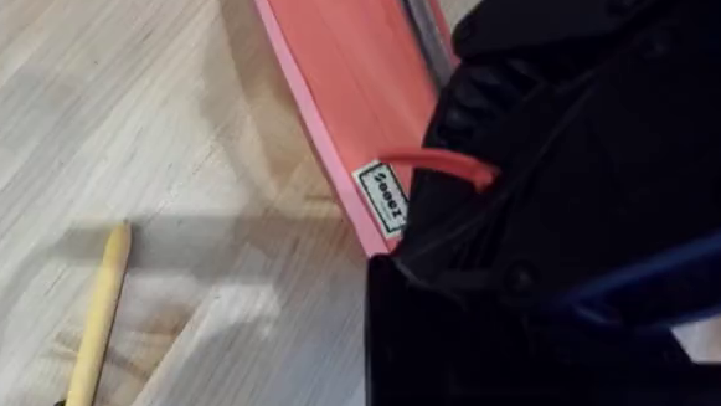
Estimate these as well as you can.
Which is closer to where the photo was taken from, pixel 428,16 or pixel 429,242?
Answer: The closer one is pixel 429,242.
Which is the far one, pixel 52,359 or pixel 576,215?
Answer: Farther: pixel 52,359
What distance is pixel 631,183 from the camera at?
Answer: The camera is 9.3 cm from pixel 631,183.
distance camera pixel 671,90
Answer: I'd say 9.2 cm.
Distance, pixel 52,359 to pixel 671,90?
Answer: Looks like 25.0 cm.
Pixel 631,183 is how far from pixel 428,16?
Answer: Approximately 9.5 cm.
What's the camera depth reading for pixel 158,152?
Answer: Estimated at 23.0 cm.
